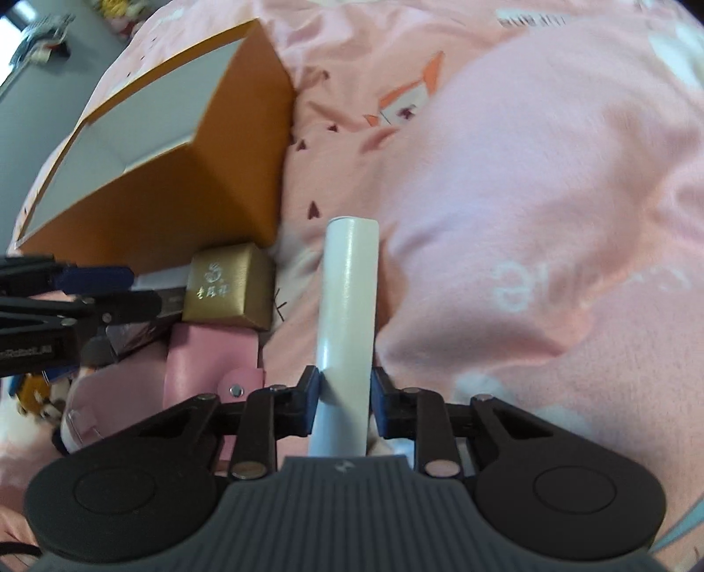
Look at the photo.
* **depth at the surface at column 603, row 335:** 3 inches
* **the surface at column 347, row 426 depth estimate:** 5 inches
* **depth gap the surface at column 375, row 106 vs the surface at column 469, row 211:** 6 inches
